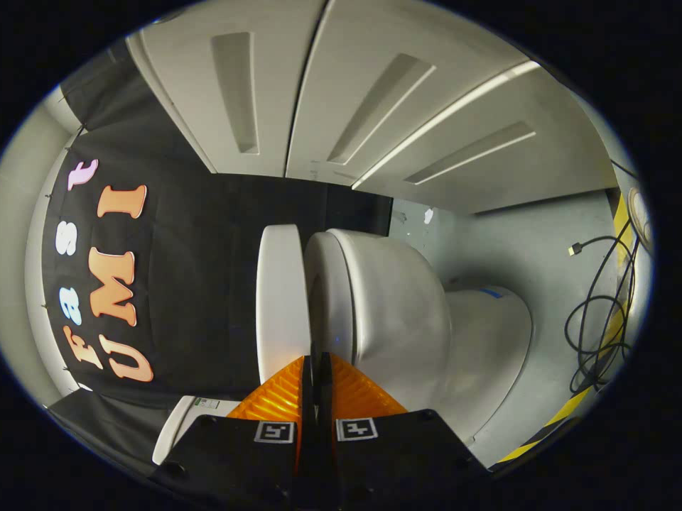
the surface at (147, 199) camera depth: 29.9 in
the surface at (343, 97) camera depth: 5.6 in
the surface at (178, 223) camera depth: 32.6 in
the surface at (189, 361) camera depth: 34.7 in
the surface at (193, 382) camera depth: 35.2 in
the surface at (462, 243) camera depth: 17.5 in
line length the surface at (193, 382) to the surface at (343, 97): 56.7 in
